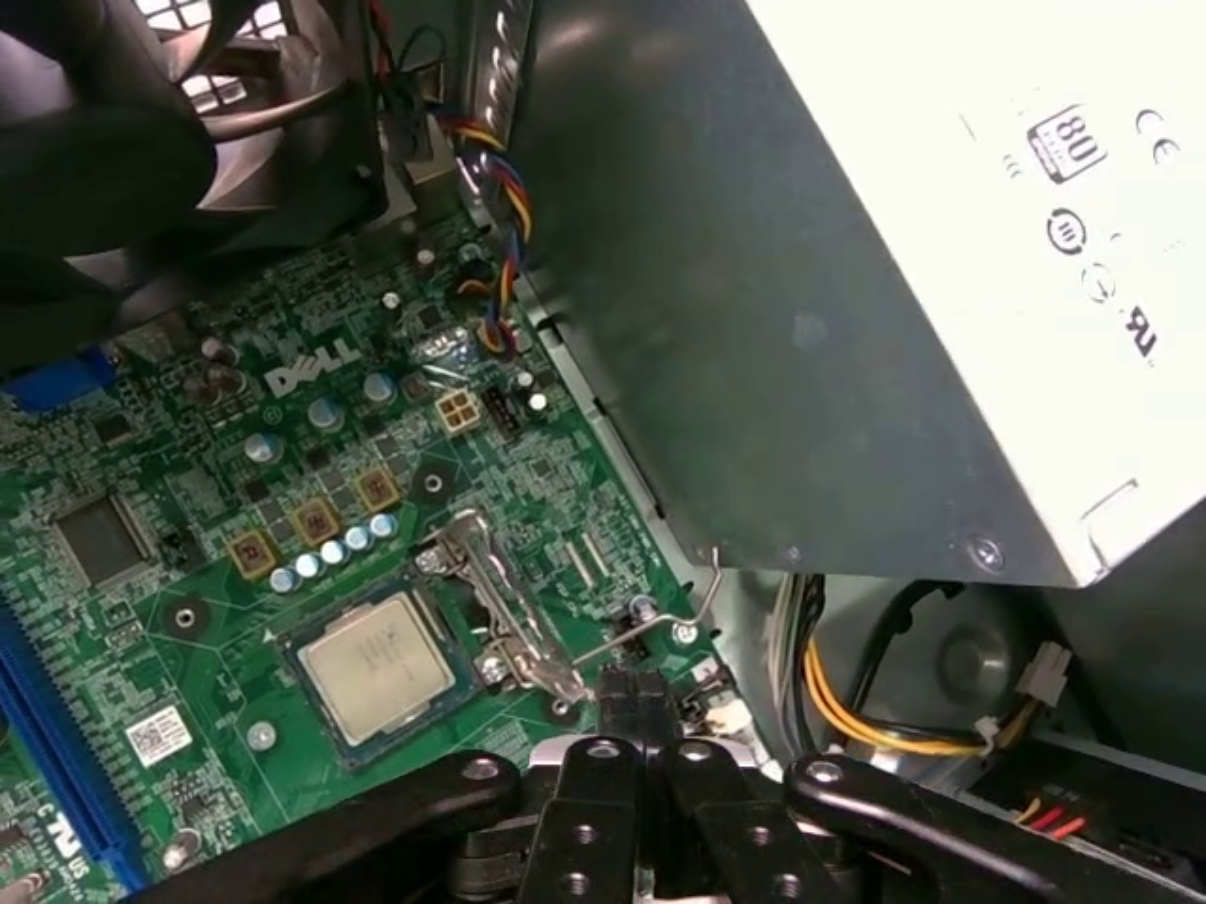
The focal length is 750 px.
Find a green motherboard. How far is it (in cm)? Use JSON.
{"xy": [215, 535], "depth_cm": 20.4}
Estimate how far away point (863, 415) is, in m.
0.12
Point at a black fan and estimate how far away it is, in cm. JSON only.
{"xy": [140, 198], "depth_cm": 12.3}
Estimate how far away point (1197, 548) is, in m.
0.19
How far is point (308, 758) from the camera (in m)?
0.20
